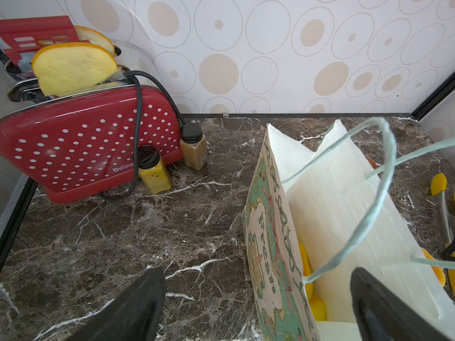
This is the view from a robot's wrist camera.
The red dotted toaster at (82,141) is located 0.355 m from the end effector's fingertips.
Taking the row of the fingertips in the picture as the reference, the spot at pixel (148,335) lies below it.
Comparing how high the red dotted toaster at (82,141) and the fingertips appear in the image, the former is higher.
